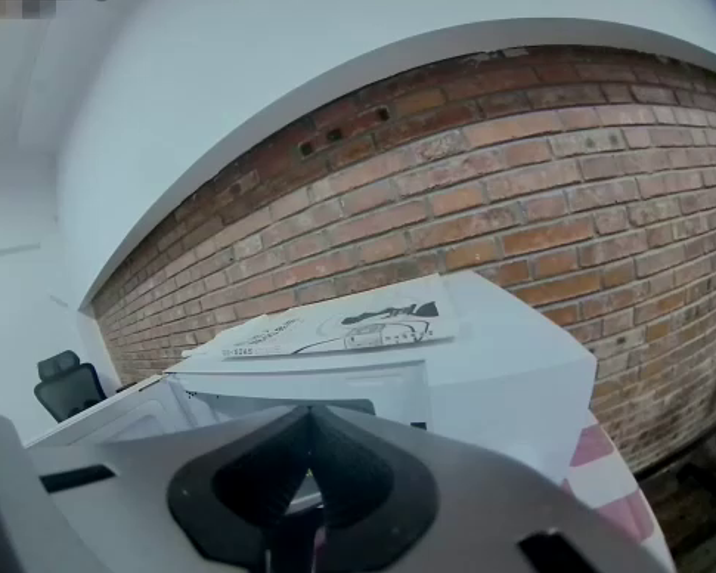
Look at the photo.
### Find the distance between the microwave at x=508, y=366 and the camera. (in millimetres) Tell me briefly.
Looks like 105mm.

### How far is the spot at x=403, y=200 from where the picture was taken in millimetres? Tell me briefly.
468mm, roughly.

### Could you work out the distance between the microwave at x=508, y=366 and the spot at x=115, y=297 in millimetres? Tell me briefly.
About 1800mm.

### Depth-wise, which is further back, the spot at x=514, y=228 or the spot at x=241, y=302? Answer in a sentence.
The spot at x=241, y=302 is deeper.

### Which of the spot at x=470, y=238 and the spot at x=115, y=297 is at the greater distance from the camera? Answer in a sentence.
The spot at x=115, y=297 is further.

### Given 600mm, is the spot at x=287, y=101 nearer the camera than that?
Yep

